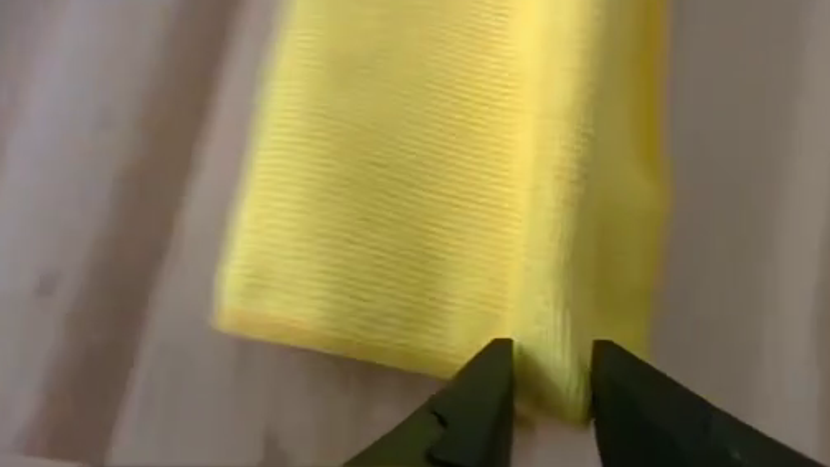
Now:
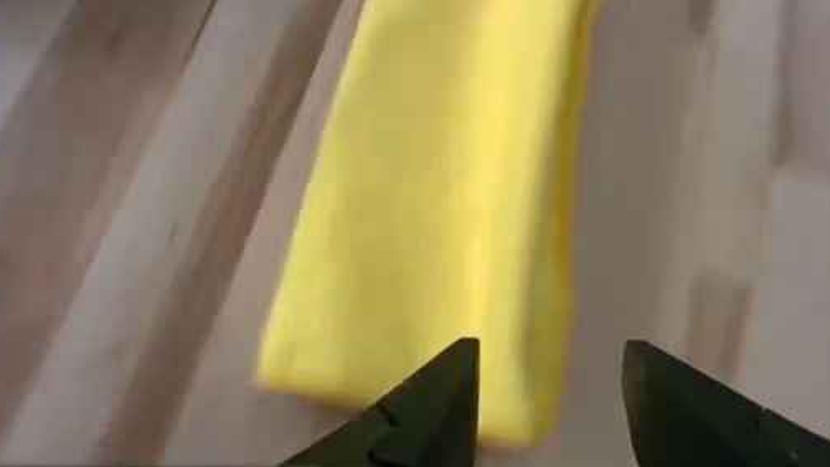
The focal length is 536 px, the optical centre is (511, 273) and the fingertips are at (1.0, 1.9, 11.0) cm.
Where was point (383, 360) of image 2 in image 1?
[391, 292]
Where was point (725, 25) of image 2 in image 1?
out of view
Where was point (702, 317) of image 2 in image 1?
out of view
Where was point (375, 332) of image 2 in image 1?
[378, 255]
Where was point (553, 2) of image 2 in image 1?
out of view
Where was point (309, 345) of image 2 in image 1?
[286, 274]
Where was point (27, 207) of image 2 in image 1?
out of view
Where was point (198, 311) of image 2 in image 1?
[149, 226]
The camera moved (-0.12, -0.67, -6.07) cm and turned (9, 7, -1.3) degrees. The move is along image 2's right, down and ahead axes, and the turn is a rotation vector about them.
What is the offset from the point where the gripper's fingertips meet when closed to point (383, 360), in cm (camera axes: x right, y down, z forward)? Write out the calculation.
Match in image 1: (391, 292)
Lens distortion: small
With the camera's turn undone = (391, 292) rotated by (-9, -7, 1.3) degrees = (315, 376)
Shift in x = 315 - 383 = -68 px
Pixels from centre = 315 - 511 = -196 px
Depth = (focal length × move right - pixels from centre × move ahead) / shift = (536 × (-0.12) - (-196) × (-6.07)) / (-68) = (-64.32 - 1189.72) / (-68) = -1254.04 / (-68) = 18.4 cm
Right of the camera = (x - centre x) × depth / focal length = (383 - 511) × 18.4 / 536 = -4.4 cm
Down from the camera = (y - centre y) × depth / focal length = (360 - 273) × 18.4 / 536 = 3.0 cm
From the fingertips = (right, down, depth) - fingertips = (-4.4, 3.0, 18.4) - (1.0, 1.9, 11.0) = (-5.4, 1.1, 7.4) cm
Would closing now pinch that exact spot? no
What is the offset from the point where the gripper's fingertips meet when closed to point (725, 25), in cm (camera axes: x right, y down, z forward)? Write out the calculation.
Match in image 1: out of view, so can't triangulate
Depth ≈ 29.0 cm
Right of the camera ≈ 11.7 cm
Down from the camera ≈ -13.6 cm
From the fingertips = (right, down, depth) - fingertips = (11.7, -13.6, 29.0) - (1.0, 1.9, 11.0) = (10.7, -15.5, 18.0) cm
Would closing now pinch that exact spot? no
